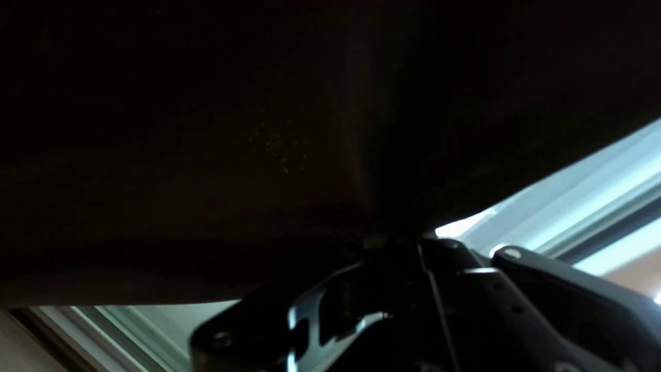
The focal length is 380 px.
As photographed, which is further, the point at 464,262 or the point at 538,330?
the point at 464,262

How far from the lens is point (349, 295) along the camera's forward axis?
122 millimetres

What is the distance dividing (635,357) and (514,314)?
33 mm

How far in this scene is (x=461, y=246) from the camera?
128mm

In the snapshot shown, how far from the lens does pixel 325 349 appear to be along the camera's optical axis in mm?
113

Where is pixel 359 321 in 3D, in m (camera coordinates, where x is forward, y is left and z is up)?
(0.123, -0.009, -0.043)

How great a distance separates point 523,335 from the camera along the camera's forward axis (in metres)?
0.08

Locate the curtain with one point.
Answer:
(206, 155)

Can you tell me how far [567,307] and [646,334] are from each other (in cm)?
1.8

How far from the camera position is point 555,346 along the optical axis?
0.244 ft

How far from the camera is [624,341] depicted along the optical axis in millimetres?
94

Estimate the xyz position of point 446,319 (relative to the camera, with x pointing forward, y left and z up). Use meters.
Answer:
(0.095, -0.028, -0.033)

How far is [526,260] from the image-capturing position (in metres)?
0.12

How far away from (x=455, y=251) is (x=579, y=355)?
2.05 inches

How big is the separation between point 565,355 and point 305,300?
0.191 ft

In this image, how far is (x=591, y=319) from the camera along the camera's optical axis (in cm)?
10.0
